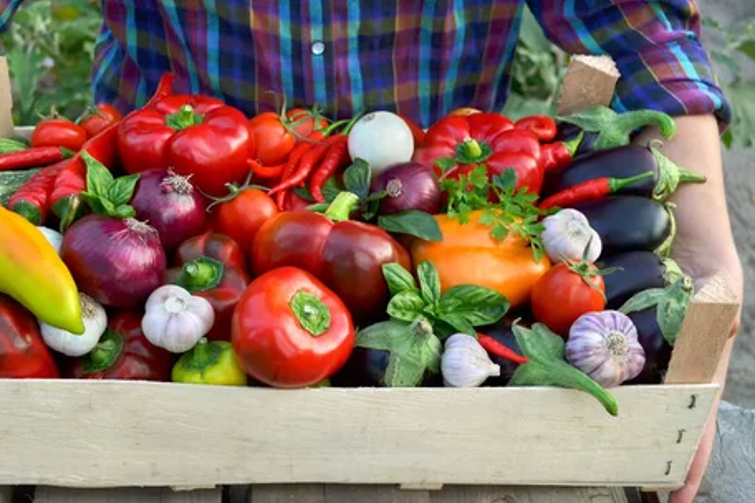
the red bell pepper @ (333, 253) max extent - 4.1 in
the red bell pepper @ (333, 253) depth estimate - 42.7 in
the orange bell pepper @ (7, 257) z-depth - 41.0 in
